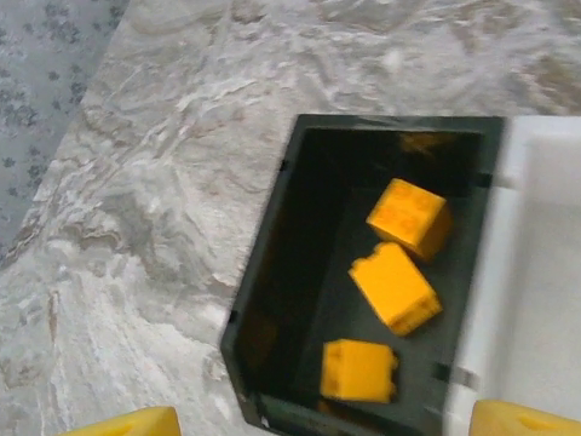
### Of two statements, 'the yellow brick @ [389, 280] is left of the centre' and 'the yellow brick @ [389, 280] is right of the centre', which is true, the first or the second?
the second

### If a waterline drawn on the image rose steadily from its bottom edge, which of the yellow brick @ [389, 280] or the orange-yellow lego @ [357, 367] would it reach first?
the orange-yellow lego

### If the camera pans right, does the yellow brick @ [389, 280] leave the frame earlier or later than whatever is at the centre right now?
later

